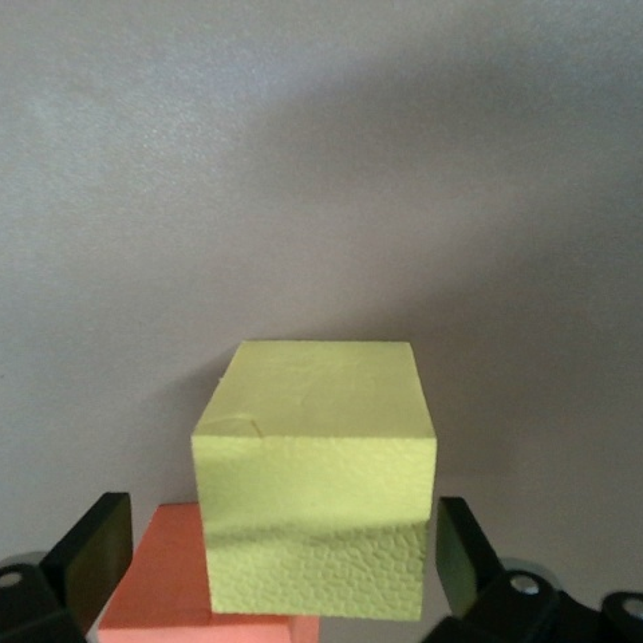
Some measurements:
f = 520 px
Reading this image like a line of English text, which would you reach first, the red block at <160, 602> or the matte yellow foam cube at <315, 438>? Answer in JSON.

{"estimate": "the red block"}

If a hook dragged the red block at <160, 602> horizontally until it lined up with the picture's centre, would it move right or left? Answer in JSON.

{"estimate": "right"}

